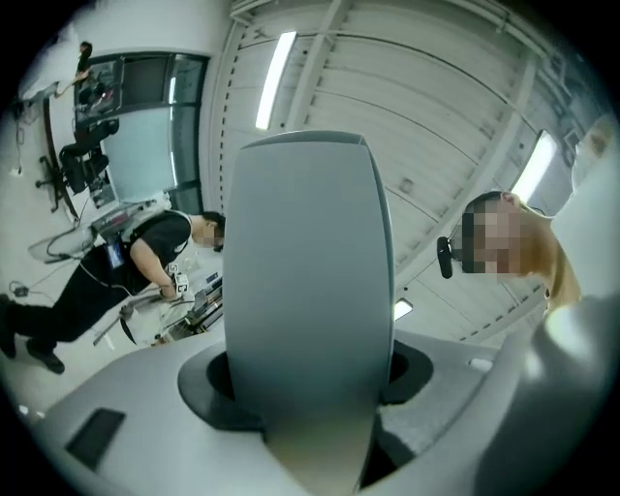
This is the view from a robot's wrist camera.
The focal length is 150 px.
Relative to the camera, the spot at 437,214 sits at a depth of 1.27m.
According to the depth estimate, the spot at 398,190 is 1.39m from the camera.
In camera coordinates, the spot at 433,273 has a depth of 1.57m.
